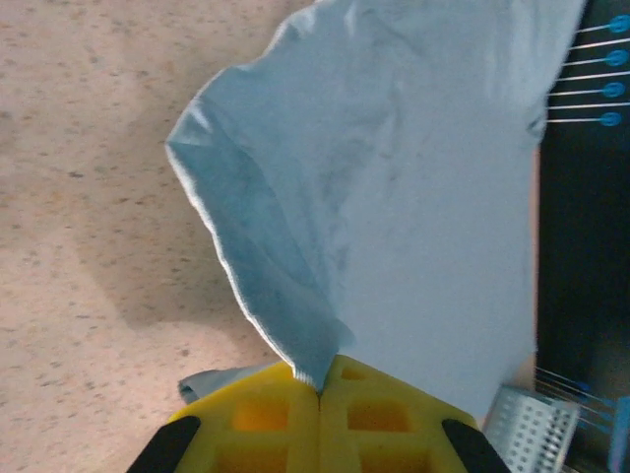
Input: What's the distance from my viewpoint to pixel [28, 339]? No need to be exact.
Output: 196 mm.
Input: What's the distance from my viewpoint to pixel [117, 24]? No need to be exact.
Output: 194 mm.
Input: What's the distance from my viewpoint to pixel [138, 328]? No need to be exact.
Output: 232 mm.
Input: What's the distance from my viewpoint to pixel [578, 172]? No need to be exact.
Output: 542 mm.
